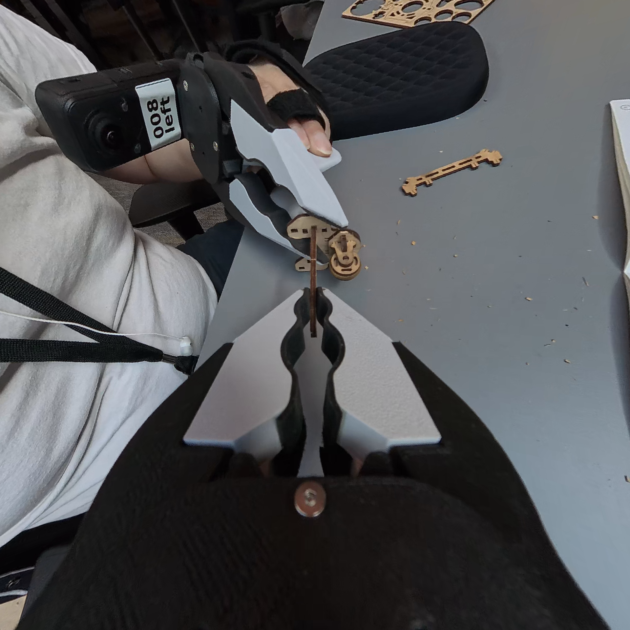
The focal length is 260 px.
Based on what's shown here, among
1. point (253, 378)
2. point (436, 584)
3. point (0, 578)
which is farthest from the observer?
point (0, 578)

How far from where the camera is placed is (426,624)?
0.122 ft

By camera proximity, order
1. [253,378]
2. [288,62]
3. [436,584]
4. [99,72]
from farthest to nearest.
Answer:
[288,62] → [99,72] → [253,378] → [436,584]

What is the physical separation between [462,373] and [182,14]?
0.821 m

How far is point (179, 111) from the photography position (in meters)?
0.197

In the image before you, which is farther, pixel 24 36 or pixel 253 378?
pixel 24 36

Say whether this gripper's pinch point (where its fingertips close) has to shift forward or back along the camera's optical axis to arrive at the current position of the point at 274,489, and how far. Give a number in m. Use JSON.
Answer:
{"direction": "back", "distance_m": 0.102}

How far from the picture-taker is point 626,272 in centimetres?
15.4

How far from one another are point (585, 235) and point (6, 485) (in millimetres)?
415

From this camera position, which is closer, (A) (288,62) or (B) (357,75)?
(A) (288,62)

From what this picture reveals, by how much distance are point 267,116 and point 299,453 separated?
196 mm

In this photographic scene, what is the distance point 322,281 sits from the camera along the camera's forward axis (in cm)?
20.4

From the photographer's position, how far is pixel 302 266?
0.665ft

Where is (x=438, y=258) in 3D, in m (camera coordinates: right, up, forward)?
(0.088, 0.040, 0.188)

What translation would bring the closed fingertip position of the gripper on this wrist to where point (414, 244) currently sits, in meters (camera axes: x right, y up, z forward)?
(0.076, 0.039, 0.044)

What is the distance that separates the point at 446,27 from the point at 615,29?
0.138 meters

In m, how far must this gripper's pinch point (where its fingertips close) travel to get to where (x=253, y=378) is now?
0.081

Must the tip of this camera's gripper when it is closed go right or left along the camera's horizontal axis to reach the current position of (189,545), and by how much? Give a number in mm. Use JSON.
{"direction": "left", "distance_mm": 19}

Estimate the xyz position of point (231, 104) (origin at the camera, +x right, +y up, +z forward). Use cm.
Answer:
(-5.1, 12.8, 16.1)

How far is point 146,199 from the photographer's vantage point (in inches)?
18.44

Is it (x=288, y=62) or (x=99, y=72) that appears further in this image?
(x=288, y=62)

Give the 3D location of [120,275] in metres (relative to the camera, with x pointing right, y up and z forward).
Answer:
(-0.185, 0.038, 0.252)

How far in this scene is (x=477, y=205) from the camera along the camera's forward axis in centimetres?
19.6

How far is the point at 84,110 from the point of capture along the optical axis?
0.147 metres

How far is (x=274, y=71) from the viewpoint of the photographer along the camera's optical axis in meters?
0.189

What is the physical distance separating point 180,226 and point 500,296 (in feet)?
1.768

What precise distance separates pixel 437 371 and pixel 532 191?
151 millimetres
